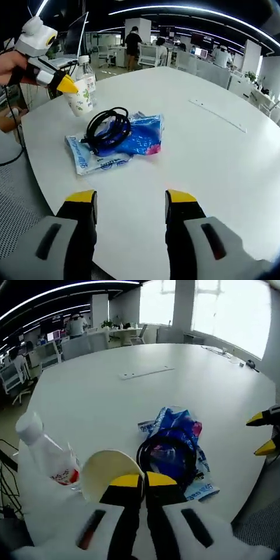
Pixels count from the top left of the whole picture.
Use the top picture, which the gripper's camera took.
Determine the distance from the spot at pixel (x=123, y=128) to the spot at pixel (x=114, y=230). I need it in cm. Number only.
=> 20.3
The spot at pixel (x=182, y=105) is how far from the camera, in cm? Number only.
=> 44.6
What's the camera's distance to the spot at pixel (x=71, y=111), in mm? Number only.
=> 365
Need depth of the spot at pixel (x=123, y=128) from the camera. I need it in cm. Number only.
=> 26.6
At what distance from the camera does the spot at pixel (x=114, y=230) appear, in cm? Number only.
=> 15.1
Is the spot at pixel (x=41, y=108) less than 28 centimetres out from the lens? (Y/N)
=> N
